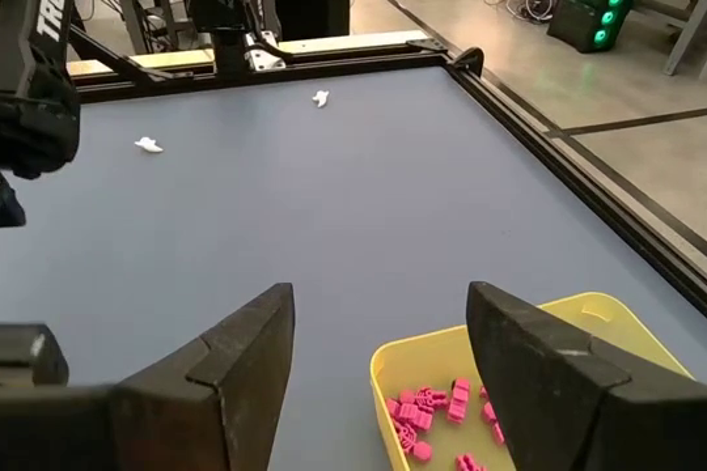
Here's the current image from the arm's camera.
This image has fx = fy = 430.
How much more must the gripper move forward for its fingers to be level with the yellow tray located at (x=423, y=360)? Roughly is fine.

15 centimeters.

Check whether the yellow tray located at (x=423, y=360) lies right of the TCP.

Yes.

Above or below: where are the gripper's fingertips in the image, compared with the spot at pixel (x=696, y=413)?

Above.

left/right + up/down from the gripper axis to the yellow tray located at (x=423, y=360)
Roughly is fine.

5 centimeters to the right, 13 centimeters down.

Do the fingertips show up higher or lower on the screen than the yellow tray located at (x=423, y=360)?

Higher.

